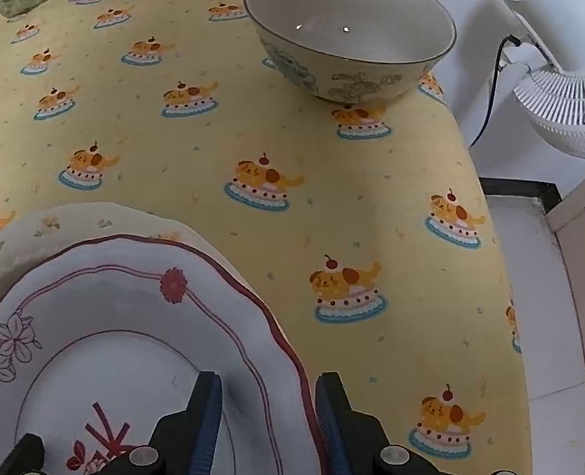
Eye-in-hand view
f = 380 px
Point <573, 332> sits 92.1 cm from the camera.
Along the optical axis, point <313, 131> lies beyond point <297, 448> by 13.7 cm.
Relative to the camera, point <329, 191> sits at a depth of 21.6 cm.
